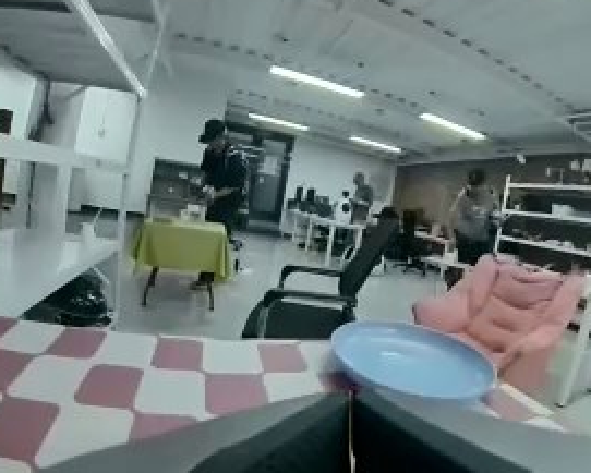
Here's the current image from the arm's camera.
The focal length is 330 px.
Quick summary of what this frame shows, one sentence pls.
A large workshop-like room with a few people standing at tables and shelves, seen over a red-and-white checked surface holding a blue plate, with a black chair and a pink armchair just beyond.

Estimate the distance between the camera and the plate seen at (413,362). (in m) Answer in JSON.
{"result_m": 0.49}

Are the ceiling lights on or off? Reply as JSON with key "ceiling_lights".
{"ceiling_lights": "on"}

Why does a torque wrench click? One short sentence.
It clicks to signal that the set torque has been reached.

